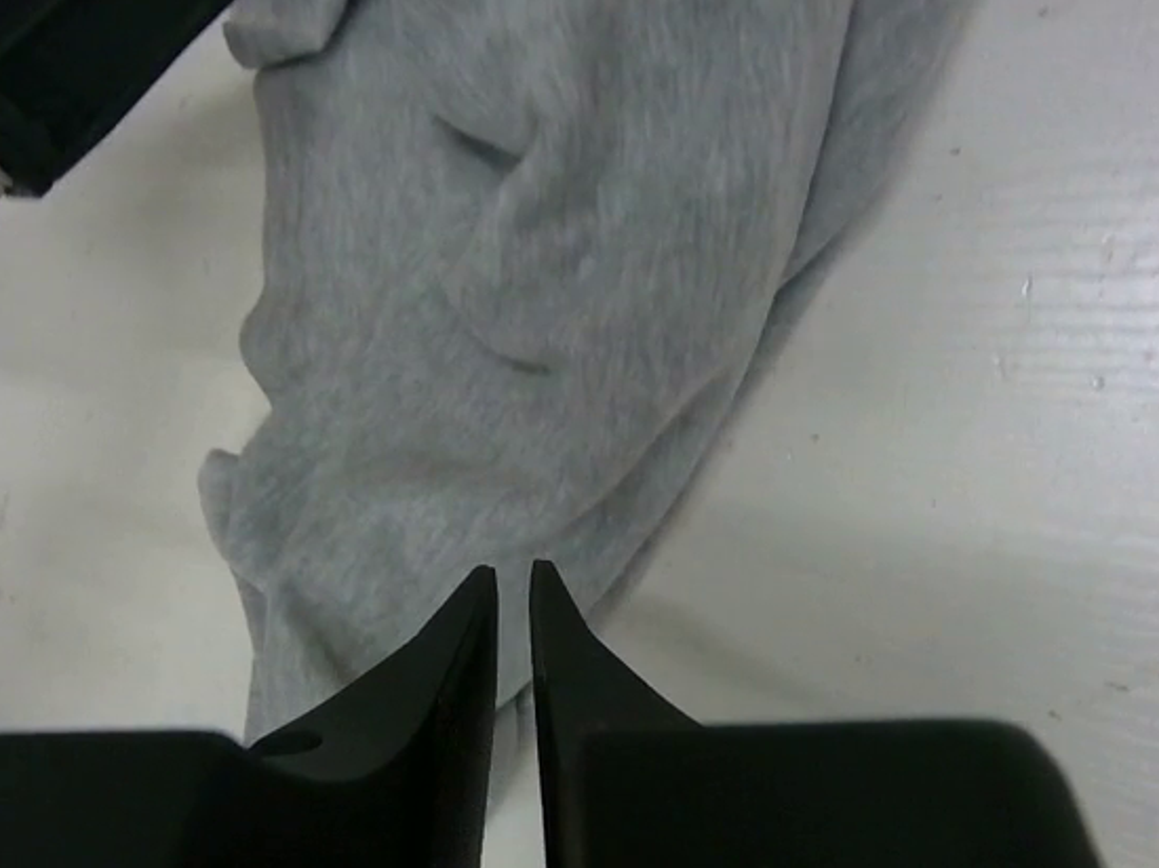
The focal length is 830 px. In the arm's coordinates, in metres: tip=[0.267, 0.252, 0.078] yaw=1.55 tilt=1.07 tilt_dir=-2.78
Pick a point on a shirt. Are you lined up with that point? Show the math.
Shirt: at (538, 279)
Spot straight below the gripper: (659, 570)
Offset right in the picture ≈ -0.007 m
Offset up in the picture ≈ 0.062 m
Picture right, in the arm's axes = (cos(yaw), sin(yaw)) = (cos(1.55), sin(1.55)) = (0.021, 1.000)
Picture up, in the arm's axes = (-sin(yaw), cos(yaw)) = (-1.000, 0.021)
Move = offset right · picture right + offset up · picture up = -0.007 · (0.021, 1.000) + 0.062 · (-1.000, 0.021) = (-0.062, -0.006) m
Target = tip + move = (0.267, 0.252) + (-0.062, -0.006) = (0.205, 0.246) m
Length of the move = √((-0.062)² + (-0.006)²) = 0.062 m
Lined up (within 0.02 m)? 0.062 ≥ 0.02, so no
